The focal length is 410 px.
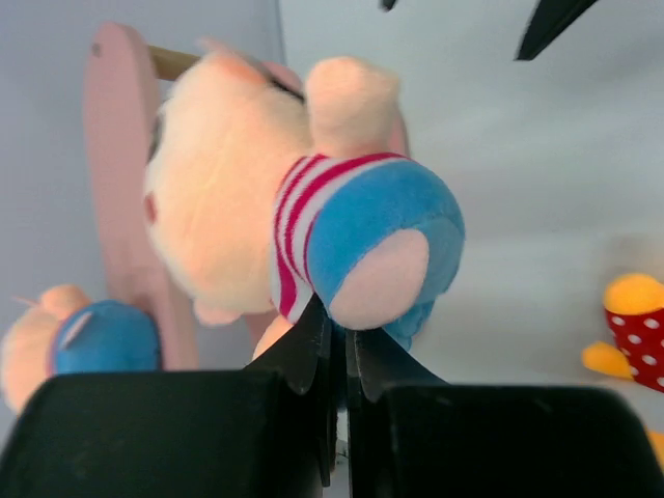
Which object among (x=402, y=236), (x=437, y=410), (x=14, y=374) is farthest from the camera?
(x=14, y=374)

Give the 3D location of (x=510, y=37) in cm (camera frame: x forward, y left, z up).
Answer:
(45.3, -19.6, 23.9)

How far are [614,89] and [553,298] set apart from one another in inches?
8.71

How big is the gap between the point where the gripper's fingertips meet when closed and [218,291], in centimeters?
4.7

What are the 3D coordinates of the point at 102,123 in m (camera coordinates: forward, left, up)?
(0.399, 0.234, 0.125)

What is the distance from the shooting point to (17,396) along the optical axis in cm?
32.6

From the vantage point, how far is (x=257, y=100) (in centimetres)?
15.1

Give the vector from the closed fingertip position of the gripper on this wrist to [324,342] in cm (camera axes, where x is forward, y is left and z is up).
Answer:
(-5.4, 0.4, -0.3)

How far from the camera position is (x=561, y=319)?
1.473 ft

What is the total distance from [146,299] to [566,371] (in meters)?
0.446

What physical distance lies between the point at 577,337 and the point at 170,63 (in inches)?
20.47

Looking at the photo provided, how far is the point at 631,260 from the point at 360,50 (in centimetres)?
45.9

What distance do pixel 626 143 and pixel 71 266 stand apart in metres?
0.648

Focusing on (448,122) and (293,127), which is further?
(448,122)

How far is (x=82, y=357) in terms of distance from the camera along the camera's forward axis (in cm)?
29.3

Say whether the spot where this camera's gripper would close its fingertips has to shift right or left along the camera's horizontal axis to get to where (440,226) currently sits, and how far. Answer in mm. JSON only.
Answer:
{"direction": "right", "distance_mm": 26}

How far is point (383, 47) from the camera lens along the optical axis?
22.86 inches

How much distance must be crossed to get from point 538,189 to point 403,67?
9.98 inches

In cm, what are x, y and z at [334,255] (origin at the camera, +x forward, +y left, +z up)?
(9.7, 0.1, -0.1)

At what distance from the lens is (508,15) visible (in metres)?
0.453

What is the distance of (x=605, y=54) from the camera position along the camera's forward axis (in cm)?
39.3

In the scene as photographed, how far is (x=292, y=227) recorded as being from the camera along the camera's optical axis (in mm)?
116

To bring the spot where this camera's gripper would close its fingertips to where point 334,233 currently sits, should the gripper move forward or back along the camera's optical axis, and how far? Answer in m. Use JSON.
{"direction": "back", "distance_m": 0.051}

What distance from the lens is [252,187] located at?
0.143 meters

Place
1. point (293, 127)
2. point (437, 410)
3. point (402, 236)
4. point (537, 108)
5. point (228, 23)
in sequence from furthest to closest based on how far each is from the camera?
point (228, 23), point (537, 108), point (293, 127), point (402, 236), point (437, 410)

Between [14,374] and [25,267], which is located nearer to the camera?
[14,374]

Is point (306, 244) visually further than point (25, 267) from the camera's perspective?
No
